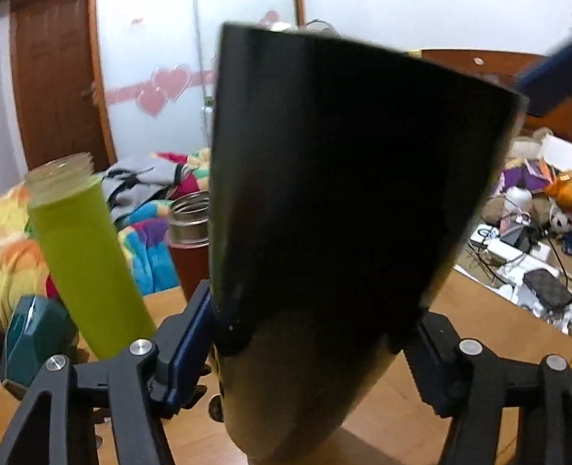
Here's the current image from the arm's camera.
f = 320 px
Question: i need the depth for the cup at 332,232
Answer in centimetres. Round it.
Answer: Estimated at 6 centimetres.

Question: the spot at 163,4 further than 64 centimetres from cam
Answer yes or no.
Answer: yes

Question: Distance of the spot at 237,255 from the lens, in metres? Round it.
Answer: Maybe 0.07 metres.

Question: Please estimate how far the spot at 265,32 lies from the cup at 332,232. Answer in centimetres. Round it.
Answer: Close to 4 centimetres.

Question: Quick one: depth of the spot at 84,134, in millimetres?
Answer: 2182 millimetres or so.

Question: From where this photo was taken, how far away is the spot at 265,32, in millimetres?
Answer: Roughly 42 millimetres from the viewpoint.

